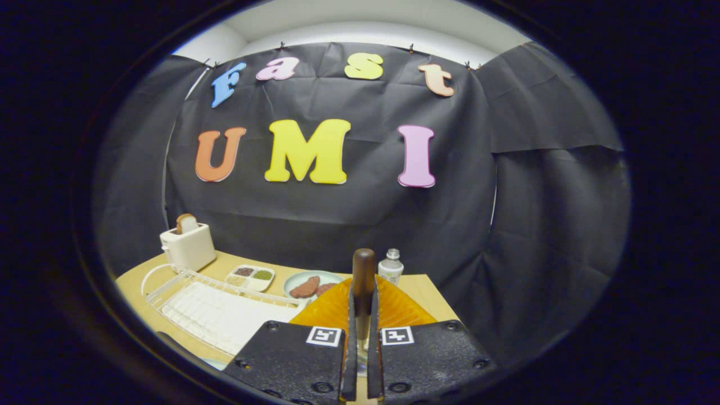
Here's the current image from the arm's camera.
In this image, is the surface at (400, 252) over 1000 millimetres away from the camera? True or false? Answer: false
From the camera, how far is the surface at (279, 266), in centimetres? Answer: 62.4 centimetres or so.
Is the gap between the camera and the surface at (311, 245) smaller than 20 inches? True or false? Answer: false
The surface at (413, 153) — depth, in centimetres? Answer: The depth is 68.9 centimetres.
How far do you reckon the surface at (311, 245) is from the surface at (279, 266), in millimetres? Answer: Roughly 169 millimetres.
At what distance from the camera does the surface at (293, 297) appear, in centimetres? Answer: I'd say 42.0 centimetres.
